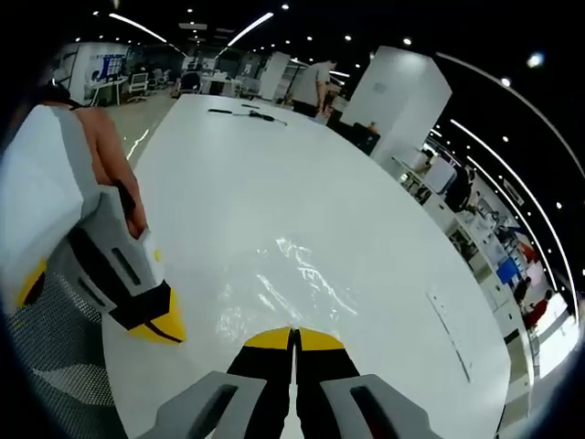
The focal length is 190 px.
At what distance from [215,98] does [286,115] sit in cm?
51.2

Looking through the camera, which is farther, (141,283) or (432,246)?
(432,246)

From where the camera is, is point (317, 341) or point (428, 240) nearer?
point (317, 341)

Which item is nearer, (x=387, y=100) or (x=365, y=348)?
(x=365, y=348)

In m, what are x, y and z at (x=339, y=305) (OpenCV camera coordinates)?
(0.067, 0.108, 0.262)

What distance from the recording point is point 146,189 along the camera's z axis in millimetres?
264

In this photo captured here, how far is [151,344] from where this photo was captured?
130mm

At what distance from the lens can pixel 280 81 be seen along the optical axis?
388.8 cm

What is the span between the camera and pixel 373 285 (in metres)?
0.317

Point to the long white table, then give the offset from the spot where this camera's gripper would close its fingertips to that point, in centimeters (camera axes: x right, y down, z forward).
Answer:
[274,174], offset (-5.8, -19.7, 33.4)

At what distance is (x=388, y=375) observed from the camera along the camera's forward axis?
0.642ft

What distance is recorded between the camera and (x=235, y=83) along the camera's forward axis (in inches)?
135.33

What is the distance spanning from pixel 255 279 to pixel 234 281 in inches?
1.11

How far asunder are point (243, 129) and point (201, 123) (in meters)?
0.165

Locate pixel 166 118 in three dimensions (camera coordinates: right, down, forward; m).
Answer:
(-0.473, -0.422, 0.509)

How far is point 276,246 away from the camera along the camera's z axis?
29.7 centimetres

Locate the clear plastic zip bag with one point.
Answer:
(288, 279)

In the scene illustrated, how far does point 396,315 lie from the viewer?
285 mm

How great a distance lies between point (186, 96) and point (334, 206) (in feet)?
3.819
